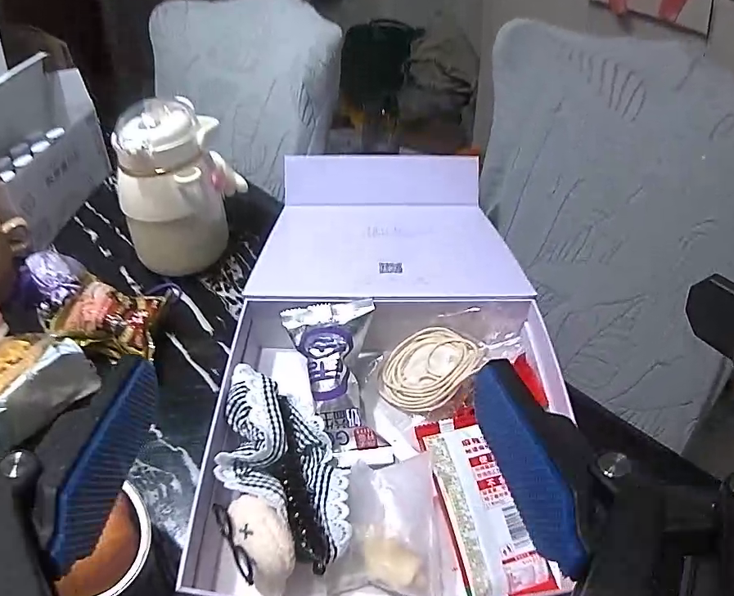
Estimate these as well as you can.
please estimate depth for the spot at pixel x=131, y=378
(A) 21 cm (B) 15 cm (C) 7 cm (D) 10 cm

D

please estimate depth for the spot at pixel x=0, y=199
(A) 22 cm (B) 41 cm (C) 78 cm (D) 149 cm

B

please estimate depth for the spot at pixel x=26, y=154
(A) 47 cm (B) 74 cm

A

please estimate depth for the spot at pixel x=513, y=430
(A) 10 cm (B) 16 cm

A

